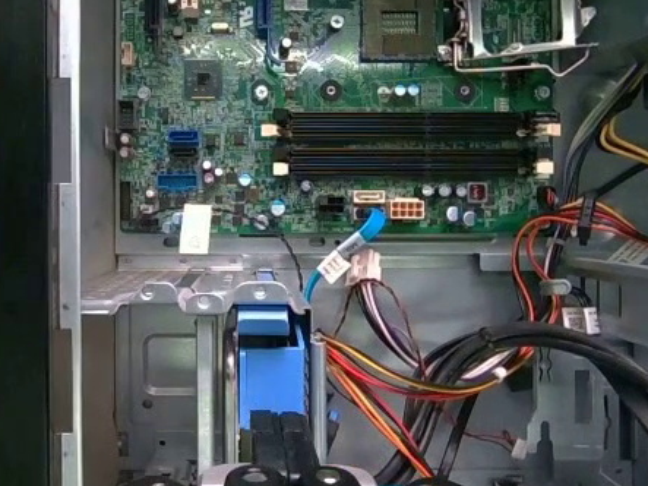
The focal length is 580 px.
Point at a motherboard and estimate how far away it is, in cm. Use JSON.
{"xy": [324, 70], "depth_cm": 32.3}
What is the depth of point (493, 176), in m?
0.32
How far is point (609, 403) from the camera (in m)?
0.32
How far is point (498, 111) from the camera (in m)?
0.32
